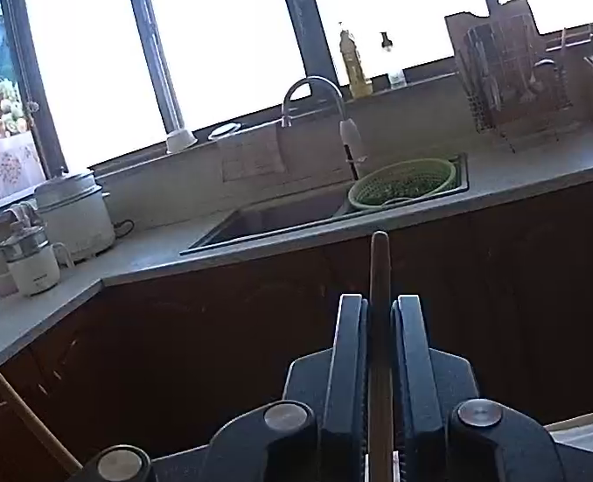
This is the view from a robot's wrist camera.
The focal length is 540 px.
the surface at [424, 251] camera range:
49 inches
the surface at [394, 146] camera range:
66 inches
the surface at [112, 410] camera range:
57 inches
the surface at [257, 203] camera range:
74 inches
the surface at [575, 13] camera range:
61 inches
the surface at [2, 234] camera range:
70 inches
